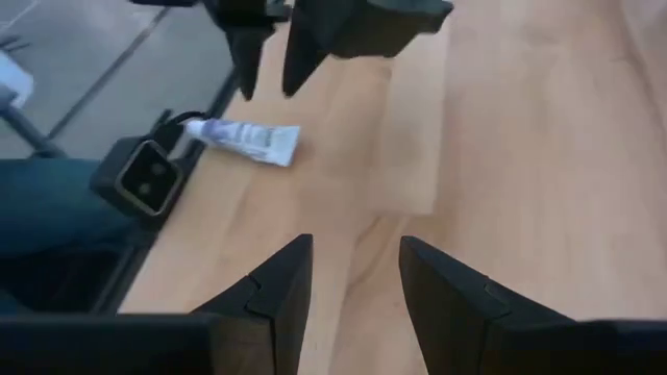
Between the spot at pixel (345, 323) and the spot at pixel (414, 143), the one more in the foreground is the spot at pixel (345, 323).
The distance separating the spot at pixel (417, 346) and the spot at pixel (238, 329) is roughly 0.157 m.
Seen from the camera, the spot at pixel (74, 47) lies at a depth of 2.238 m.
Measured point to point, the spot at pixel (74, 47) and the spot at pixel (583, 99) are 2.899 m apart.
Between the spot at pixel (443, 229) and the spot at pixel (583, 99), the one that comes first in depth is the spot at pixel (443, 229).
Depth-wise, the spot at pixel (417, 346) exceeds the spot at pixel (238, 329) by 0.132 m.
